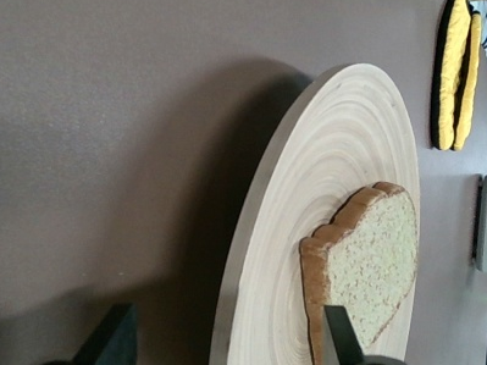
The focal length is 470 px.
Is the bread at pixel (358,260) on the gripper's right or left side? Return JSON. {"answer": "right"}
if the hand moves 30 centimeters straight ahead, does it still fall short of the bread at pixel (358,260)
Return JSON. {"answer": false}
